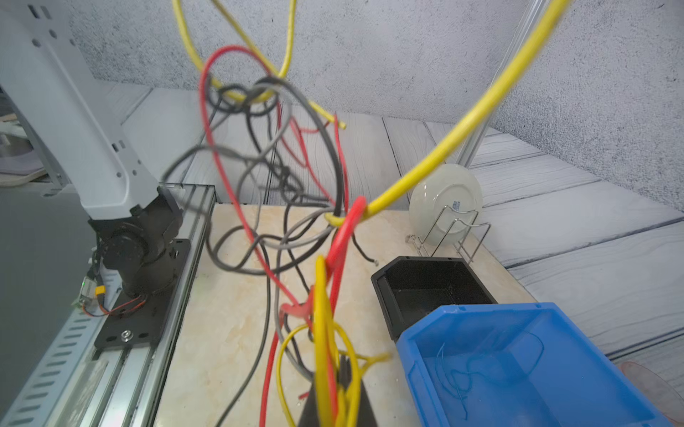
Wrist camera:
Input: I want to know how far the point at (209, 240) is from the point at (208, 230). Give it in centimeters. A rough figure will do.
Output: They're about 3 centimeters apart.
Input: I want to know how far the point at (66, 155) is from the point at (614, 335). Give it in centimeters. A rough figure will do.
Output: They're about 81 centimeters apart.
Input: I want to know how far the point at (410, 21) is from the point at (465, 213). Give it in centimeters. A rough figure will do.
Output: They're about 39 centimeters apart.
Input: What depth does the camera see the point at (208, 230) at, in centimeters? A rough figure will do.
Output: That's 49 centimeters.
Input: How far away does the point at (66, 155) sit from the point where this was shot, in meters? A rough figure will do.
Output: It's 0.24 meters away.
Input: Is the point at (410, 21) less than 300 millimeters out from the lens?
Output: No.
